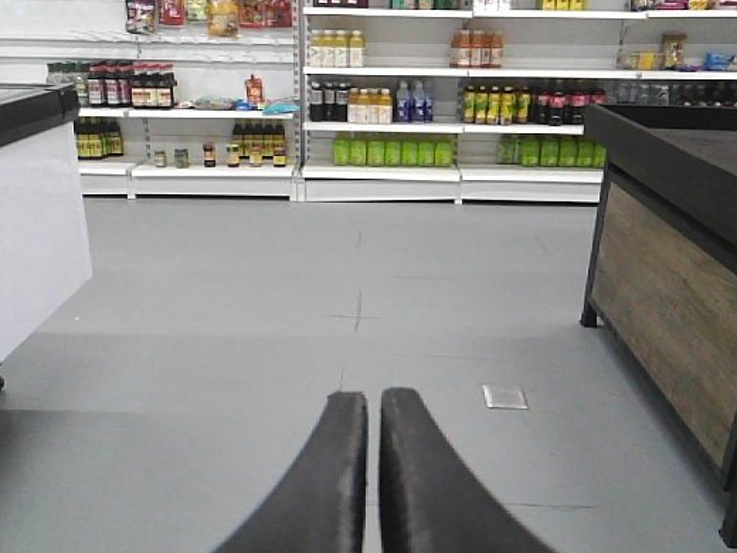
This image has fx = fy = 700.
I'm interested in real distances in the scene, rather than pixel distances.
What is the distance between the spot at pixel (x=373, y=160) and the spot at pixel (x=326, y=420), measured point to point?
13.0 feet
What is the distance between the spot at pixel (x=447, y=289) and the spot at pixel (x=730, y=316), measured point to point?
4.4 feet
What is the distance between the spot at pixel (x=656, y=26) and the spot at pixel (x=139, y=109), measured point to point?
9.5 feet
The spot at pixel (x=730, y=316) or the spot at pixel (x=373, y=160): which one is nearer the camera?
the spot at pixel (x=730, y=316)
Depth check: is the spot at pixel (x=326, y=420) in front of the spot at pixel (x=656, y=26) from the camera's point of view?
yes
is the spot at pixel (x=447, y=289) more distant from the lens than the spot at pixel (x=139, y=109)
no
